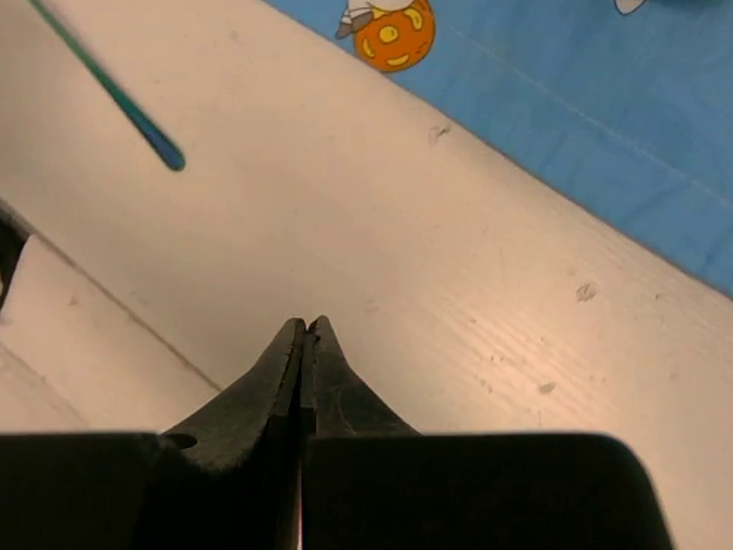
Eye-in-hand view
Estimate the distance between the camera and the spot at pixel x=305, y=8. In cm, please. -> 25.7
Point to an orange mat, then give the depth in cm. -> not visible
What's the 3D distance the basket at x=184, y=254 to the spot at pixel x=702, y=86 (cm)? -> basket not visible
Distance of the spot at pixel x=56, y=111 from the lens (cm)? -> 32.0
Give the pixel coordinates of the mat. -> x=547, y=28
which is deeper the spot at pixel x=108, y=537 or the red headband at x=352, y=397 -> no red headband in this image
